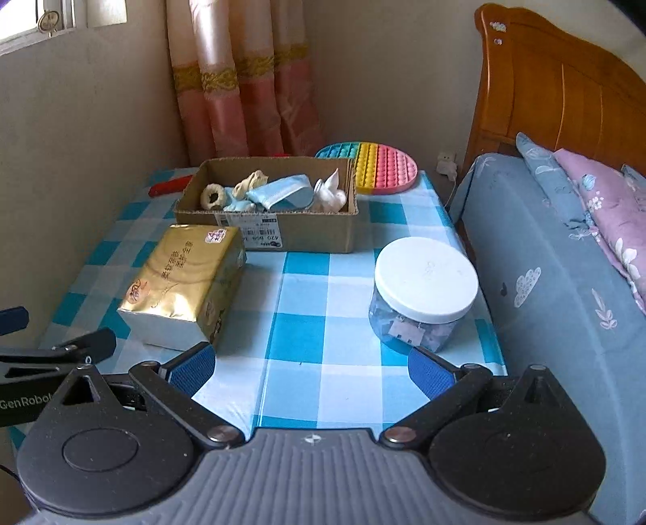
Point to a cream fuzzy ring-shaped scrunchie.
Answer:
(214,197)

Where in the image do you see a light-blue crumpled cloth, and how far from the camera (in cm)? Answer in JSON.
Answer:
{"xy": [283, 193], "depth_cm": 33.6}

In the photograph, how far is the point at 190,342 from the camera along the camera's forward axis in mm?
261

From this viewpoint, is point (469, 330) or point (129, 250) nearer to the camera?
point (469, 330)

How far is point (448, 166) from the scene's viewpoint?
113.1 cm

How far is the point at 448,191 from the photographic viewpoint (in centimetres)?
120.1

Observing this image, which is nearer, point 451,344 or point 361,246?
point 451,344

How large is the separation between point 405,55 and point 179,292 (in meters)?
1.122

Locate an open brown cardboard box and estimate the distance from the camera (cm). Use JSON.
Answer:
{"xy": [311, 236], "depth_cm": 35.5}

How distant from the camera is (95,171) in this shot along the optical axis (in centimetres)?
37.7

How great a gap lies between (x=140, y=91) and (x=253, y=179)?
37.4 cm

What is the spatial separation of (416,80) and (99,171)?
3.546ft

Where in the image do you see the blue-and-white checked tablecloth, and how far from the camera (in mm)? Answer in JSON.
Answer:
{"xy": [307, 299], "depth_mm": 325}

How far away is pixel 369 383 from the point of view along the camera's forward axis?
25.6cm

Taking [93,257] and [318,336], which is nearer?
[318,336]

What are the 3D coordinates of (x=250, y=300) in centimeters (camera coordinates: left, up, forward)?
(6.8, -2.5, 32.5)

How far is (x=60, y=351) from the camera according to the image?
10.3 cm

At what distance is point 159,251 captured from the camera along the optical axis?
0.294 m

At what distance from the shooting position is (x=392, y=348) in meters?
0.278

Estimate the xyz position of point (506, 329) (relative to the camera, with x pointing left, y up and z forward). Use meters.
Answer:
(-0.534, -0.143, 0.696)

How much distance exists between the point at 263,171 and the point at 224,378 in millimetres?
304
